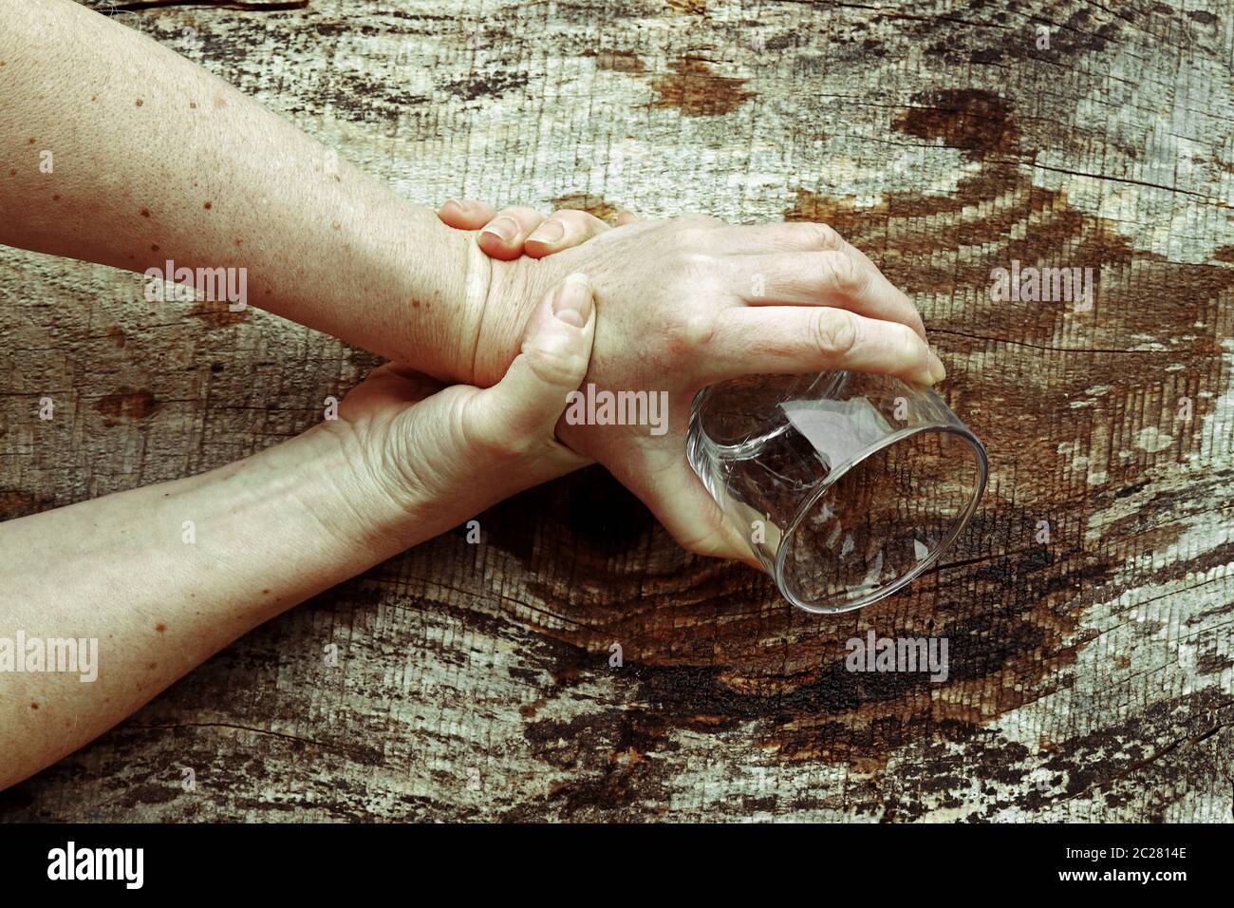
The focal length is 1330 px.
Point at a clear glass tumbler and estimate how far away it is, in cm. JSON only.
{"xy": [837, 479], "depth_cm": 40.0}
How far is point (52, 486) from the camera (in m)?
0.50
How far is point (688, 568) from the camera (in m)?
0.49
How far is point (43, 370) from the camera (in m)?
0.50
